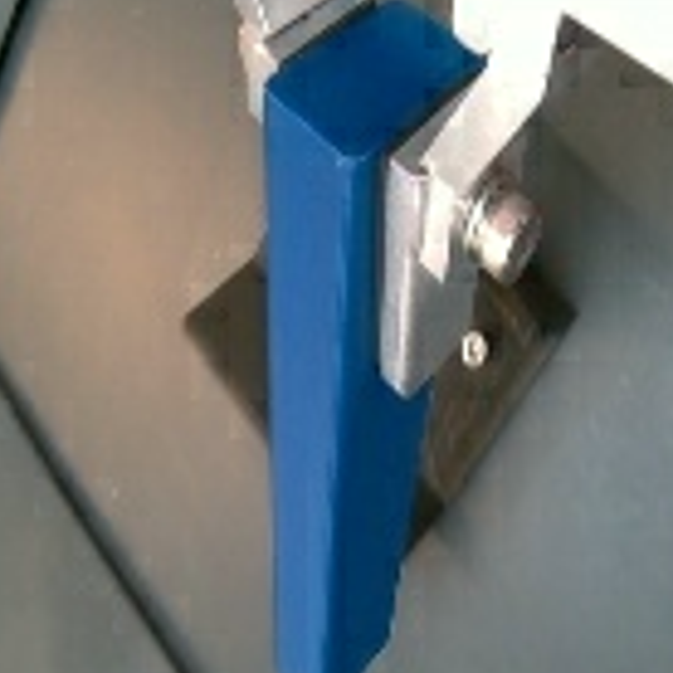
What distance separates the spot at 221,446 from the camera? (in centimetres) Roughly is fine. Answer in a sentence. The z-distance from the camera to the spot at 221,446 is 37 cm.
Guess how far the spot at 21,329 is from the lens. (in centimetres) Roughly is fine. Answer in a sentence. The range from the camera to the spot at 21,329 is 42 cm.
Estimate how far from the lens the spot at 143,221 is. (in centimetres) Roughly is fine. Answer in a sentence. The spot at 143,221 has a depth from the camera of 38 cm.
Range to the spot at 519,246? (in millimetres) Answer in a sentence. Relative to the camera, the spot at 519,246 sits at a depth of 109 mm.
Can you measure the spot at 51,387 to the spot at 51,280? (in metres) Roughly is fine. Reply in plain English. Straight-line distance, the spot at 51,387 to the spot at 51,280: 0.04 m.
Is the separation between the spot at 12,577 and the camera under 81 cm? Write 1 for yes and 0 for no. 1
